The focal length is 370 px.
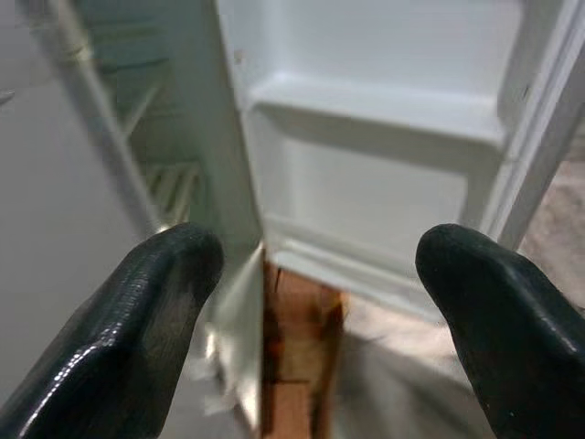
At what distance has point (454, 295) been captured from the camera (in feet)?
0.288

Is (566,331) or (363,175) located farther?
(363,175)

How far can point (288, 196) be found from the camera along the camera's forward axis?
26.09 inches

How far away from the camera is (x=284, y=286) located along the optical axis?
0.786m

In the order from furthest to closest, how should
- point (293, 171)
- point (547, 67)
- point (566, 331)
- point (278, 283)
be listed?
1. point (278, 283)
2. point (293, 171)
3. point (547, 67)
4. point (566, 331)

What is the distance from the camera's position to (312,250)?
26.92 inches

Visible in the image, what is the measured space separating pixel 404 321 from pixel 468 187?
0.536 metres

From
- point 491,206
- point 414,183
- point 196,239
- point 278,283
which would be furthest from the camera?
point 278,283

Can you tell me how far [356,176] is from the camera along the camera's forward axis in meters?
0.568

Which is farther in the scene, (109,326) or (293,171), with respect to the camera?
(293,171)

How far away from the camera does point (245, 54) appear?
1.552 ft

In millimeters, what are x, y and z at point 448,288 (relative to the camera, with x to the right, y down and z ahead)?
(37, 17, 90)

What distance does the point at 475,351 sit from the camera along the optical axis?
0.261 feet

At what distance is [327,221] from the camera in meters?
0.675

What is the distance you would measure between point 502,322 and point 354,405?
84.9 centimetres

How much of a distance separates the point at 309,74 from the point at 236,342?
438 millimetres

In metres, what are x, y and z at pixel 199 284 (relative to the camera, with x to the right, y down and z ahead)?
(-0.024, 0.016, 0.091)

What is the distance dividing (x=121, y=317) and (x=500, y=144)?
42.8 centimetres

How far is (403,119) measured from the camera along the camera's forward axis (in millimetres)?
430

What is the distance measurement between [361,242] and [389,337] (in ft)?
1.180

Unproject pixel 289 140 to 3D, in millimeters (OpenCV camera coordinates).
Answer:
(-12, -123, 586)

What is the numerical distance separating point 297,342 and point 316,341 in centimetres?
4.5

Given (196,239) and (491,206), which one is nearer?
(196,239)
